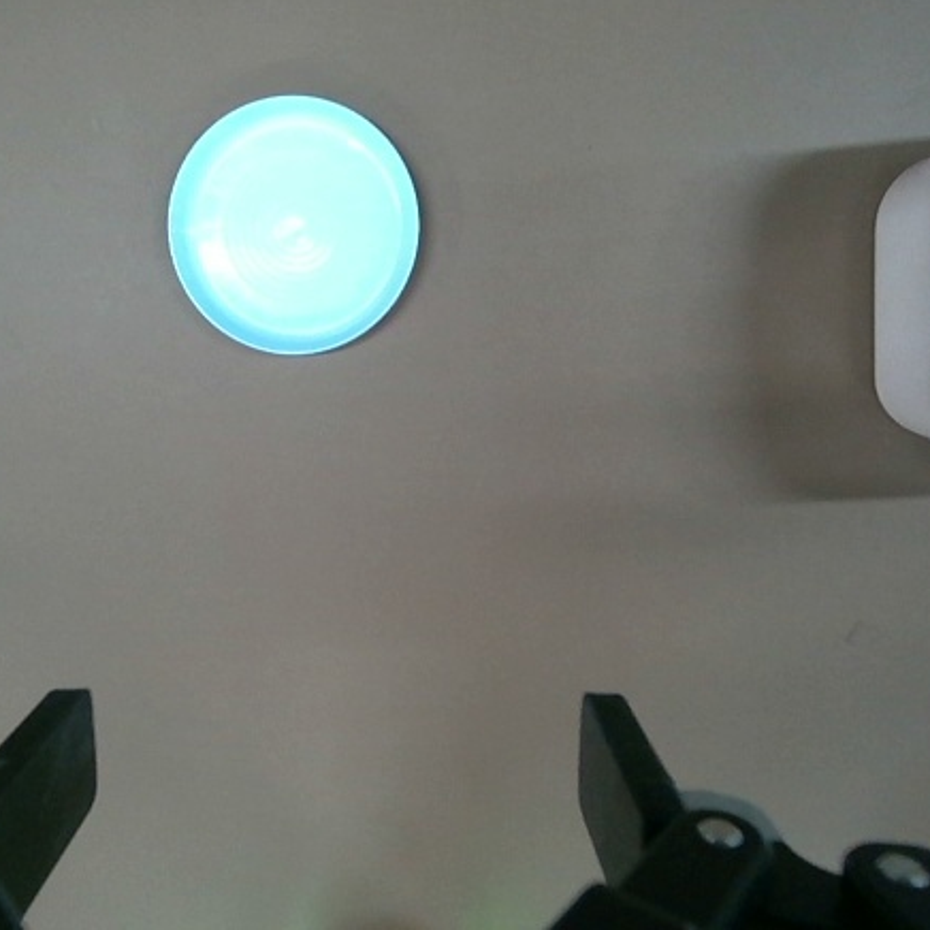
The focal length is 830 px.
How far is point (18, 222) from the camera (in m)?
0.631
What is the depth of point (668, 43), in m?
0.587
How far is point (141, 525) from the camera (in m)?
0.658
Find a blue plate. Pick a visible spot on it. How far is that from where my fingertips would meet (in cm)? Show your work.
Where the fingertips would meet: pixel (336, 740), depth ≈ 16.4 cm
Blue plate: pixel (293, 210), depth ≈ 61.2 cm
Forward = object depth − fingertip depth = 61.2 − 16.4 = 44.8 cm
Right of the fingertips ≈ -6.0 cm
Down from the fingertips ≈ -22.3 cm
Distance = √(forward² + right² + down²) = √(44.8² + (-6.0)² + (-22.3)²) = 50.4 cm
